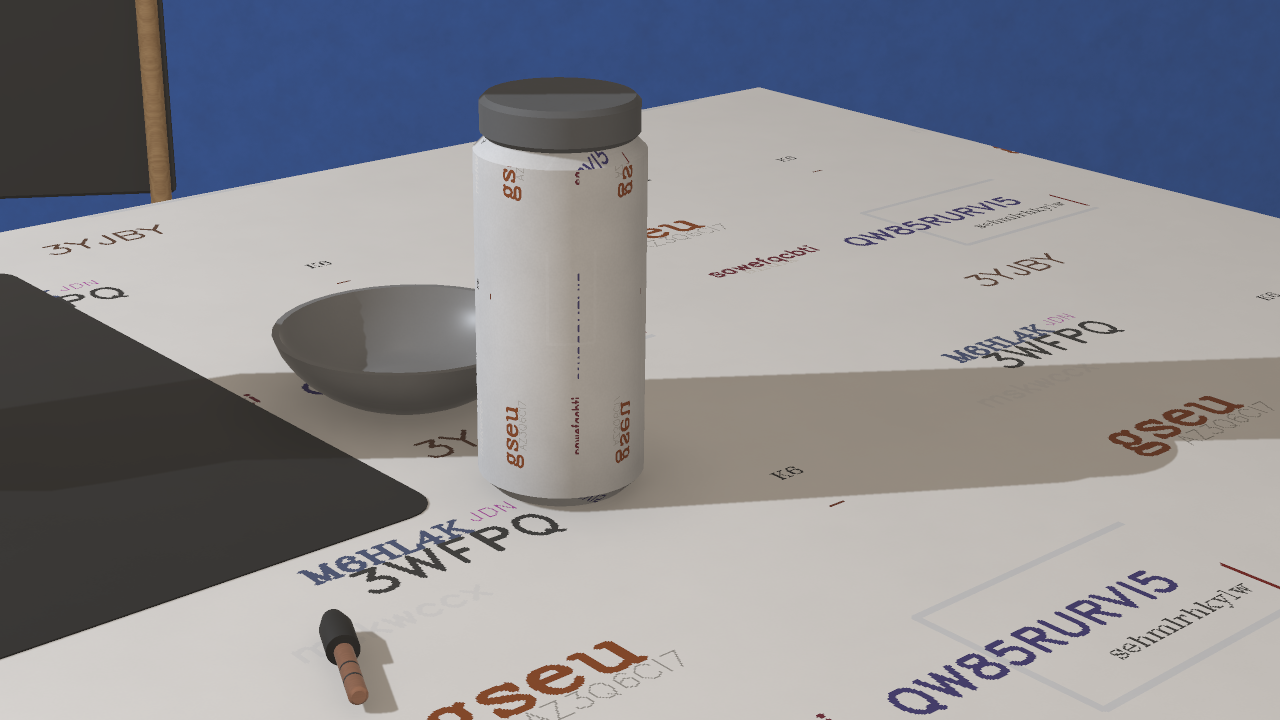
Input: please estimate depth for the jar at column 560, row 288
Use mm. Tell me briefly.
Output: Maybe 696 millimetres.
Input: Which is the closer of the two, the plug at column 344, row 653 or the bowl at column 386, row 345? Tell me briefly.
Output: the plug
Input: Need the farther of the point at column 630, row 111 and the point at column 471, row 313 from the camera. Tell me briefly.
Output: The farther one is the point at column 471, row 313.
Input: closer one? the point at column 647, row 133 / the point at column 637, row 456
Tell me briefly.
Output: The point at column 637, row 456 is nearer.
